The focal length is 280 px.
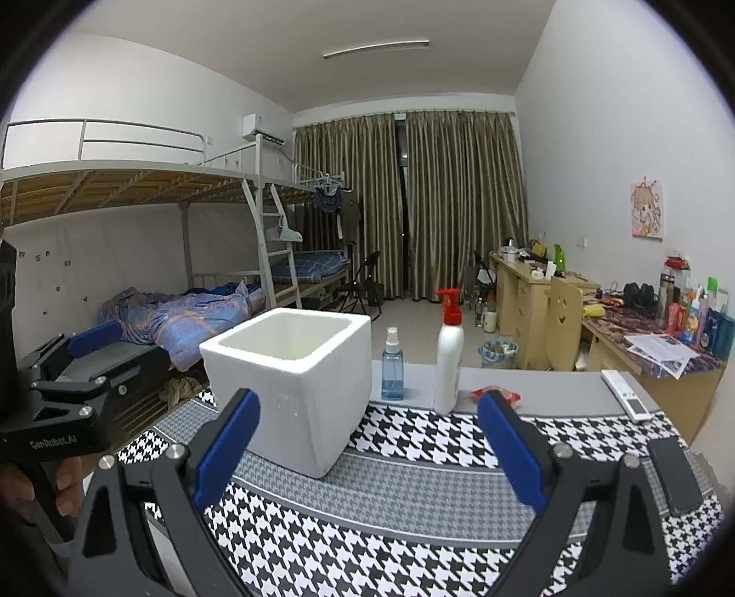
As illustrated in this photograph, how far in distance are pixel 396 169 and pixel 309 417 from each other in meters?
3.926

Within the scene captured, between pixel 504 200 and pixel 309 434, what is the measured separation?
389.4cm

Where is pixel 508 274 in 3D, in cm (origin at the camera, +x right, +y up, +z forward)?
(131.0, 35.8, 238.4)

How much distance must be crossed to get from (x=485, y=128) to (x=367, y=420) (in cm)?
409.9

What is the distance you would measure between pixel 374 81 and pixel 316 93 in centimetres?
88.0

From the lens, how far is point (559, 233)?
2.193 m

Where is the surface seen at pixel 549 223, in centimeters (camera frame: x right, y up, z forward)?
(192.7, 94.7, 242.6)

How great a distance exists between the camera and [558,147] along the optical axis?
6.107 ft

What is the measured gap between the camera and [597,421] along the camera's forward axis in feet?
1.095

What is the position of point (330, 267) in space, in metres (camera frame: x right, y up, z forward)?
(-0.468, 0.569, 3.501)

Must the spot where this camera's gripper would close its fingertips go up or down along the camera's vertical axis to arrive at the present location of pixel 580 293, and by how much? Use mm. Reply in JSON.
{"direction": "up", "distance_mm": 110}

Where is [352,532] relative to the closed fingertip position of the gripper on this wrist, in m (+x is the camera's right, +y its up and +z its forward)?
(-0.017, -0.194, 0.101)

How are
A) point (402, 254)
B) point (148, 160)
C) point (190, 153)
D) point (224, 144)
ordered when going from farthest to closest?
point (402, 254), point (224, 144), point (190, 153), point (148, 160)

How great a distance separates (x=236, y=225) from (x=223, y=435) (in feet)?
11.291

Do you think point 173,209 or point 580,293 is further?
point 173,209

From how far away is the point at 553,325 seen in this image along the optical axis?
1131 mm

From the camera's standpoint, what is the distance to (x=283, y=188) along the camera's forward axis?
2460mm

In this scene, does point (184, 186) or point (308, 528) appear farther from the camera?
point (184, 186)

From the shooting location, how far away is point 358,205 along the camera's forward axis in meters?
3.790

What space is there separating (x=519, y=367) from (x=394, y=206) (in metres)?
2.757

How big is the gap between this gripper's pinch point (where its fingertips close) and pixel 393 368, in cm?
34.2

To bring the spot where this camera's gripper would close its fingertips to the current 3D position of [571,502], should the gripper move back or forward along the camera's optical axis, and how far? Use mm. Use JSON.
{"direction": "back", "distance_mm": 84}

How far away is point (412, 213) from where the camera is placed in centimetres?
366.0

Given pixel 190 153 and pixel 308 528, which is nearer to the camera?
pixel 308 528

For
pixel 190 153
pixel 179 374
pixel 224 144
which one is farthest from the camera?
pixel 224 144

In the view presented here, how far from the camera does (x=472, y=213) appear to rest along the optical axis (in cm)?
343.8

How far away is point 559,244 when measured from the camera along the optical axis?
2198mm
